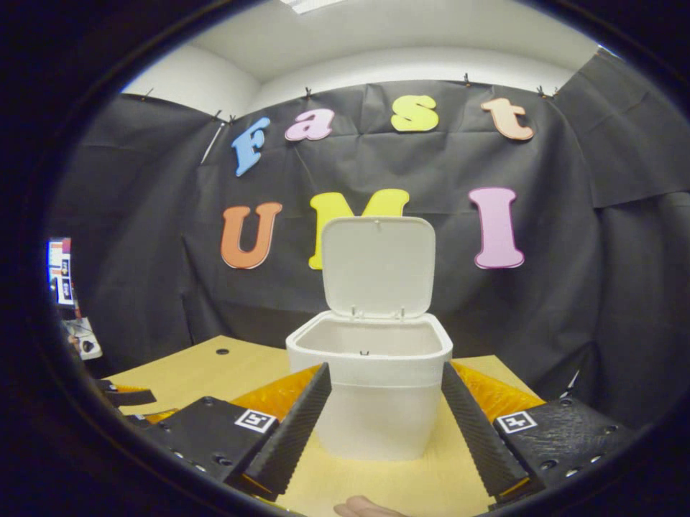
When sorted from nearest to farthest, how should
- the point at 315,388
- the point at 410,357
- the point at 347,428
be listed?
the point at 315,388, the point at 410,357, the point at 347,428

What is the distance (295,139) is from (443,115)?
2.093 ft

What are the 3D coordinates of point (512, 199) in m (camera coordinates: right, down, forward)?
(0.526, -0.230, 0.574)

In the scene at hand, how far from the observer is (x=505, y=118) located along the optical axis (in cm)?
57.0

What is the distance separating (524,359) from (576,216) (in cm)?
63.1

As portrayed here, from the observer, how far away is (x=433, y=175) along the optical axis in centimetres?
70.2

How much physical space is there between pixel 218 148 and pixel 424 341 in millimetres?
1394

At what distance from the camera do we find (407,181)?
28.71 inches

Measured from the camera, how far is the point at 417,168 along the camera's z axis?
726 mm

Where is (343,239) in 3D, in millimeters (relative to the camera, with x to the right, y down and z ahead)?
(-2, -39, 412)

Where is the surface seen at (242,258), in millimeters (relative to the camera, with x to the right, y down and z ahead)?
(-432, -2, 892)

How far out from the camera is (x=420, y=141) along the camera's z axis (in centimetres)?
72.2

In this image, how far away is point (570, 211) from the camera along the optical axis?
48.8cm

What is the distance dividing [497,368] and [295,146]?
1254mm

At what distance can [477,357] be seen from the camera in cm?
64.5

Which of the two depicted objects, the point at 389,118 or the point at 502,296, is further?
the point at 389,118

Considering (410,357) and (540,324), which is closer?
(410,357)

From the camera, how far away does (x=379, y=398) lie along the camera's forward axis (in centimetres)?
21.7

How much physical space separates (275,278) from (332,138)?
67.8 centimetres

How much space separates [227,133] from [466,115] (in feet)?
4.067

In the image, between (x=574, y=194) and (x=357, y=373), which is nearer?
(x=357, y=373)

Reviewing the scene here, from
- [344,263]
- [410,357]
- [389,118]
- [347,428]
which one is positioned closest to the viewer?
[410,357]

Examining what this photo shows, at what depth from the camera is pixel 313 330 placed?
349 mm
